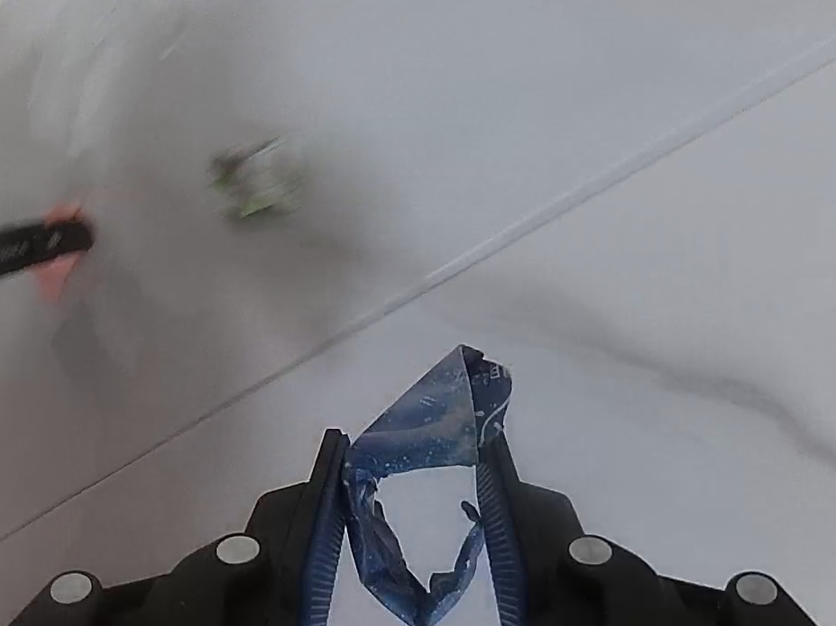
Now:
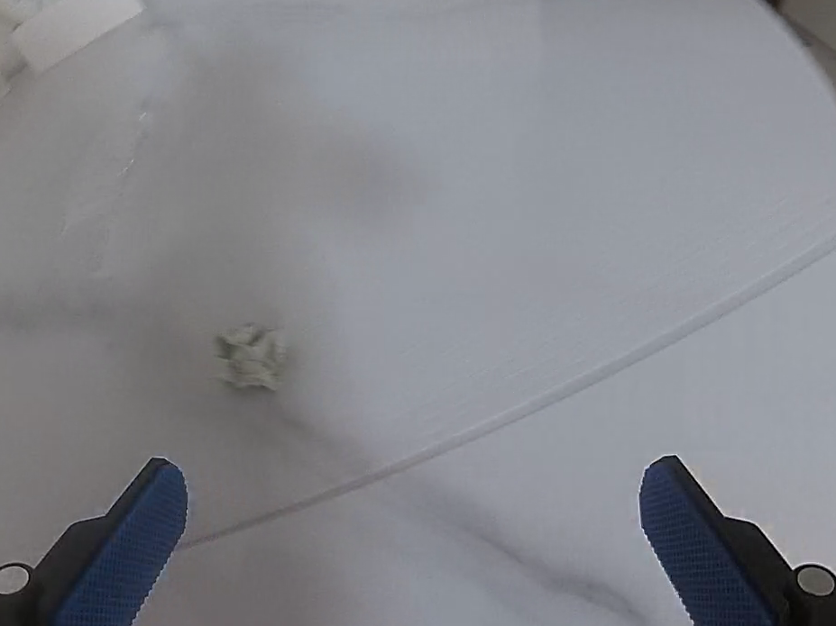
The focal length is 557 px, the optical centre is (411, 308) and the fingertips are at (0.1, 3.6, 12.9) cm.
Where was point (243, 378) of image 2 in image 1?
[252, 201]
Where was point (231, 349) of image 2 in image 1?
[232, 168]
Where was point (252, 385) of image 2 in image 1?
[262, 209]
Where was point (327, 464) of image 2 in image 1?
[368, 281]
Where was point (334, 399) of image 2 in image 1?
[360, 208]
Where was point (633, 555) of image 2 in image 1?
[763, 348]
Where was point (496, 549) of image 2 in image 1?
[600, 353]
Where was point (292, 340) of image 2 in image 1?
[304, 154]
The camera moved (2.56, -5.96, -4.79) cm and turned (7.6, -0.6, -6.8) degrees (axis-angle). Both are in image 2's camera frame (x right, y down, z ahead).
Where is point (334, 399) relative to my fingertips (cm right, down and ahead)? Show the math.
Same point in image 1: (360, 208)
Lens distortion: small
Without the rotation = (360, 208) rotated by (-7.6, 0.6, 6.8) degrees = (374, 278)
Parallax in y = 278 − 399 = -121 px
Pixels from centre = 278 − 308 = -30 px
Depth = (focal length × move down − pixels from centre × move ahead) ÷ parallax = (557 × (-5.96) − (-30) × (-4.79)) ÷ (-121) = (-3319.72 − 143.7) ÷ (-121) = -3463.42 ÷ (-121) = 28.6 cm
Right of the camera = (x − centre x) × depth ÷ focal length = (334 − 411) × 28.6 ÷ 557 = -4.0 cm
Down from the camera = (y − centre y) × depth ÷ focal length = (399 − 308) × 28.6 ÷ 557 = 4.7 cm
From the fingertips = (right, down, depth) − fingertips = (-4.0, 4.7, 28.6) − (0.1, 3.6, 12.9) = (-4.1, 1.1, 15.7) cm
Is that point where the fingertips would close? no
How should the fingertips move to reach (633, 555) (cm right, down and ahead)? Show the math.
Same point in image 1: (763, 348)
Lens distortion: too large to triangulate
Depth ≈ 21.1 cm
Right of the camera ≈ 9.6 cm
Down from the camera ≈ 10.7 cm
From the fingertips = (right, down, depth) − fingertips = (9.6, 10.7, 21.1) − (0.1, 3.6, 12.9) = (9.5, 7.1, 8.2) cm
Is that point where the fingertips would close? no
